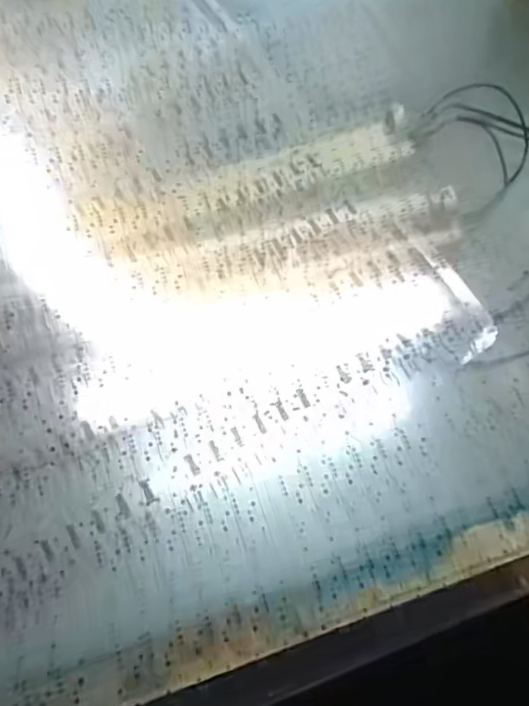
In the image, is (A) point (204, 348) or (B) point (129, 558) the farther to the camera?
(A) point (204, 348)

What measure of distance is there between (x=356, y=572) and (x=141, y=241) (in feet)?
0.686

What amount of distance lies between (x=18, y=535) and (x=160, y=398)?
3.45 inches

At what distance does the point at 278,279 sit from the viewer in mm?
325

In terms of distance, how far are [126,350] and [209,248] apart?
7.7 centimetres

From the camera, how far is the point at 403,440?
0.285m

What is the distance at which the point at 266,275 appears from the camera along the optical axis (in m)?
0.326

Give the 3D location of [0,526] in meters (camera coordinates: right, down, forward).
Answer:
(-0.120, 0.079, 0.272)

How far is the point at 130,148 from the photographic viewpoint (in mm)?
347

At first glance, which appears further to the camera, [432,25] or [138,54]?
[432,25]

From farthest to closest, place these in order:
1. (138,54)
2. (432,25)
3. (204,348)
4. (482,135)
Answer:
1. (432,25)
2. (482,135)
3. (138,54)
4. (204,348)

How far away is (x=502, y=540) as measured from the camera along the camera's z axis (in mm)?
266

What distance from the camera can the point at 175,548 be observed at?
26.9 cm

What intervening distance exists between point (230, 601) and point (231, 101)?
11.79 inches

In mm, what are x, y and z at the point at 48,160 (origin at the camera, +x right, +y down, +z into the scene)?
(-123, -110, 326)

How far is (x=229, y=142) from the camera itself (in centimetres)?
36.3

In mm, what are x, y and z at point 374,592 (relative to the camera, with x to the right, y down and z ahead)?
(49, 106, 261)

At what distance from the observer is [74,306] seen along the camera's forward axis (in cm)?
31.0

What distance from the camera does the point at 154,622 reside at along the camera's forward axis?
0.256 m

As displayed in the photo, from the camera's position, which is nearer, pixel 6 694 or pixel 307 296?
pixel 6 694

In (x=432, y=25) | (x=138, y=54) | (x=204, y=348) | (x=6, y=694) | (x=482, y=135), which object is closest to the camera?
(x=6, y=694)

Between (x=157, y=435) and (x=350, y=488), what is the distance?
9.8cm

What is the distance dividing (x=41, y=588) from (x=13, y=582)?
0.013 metres
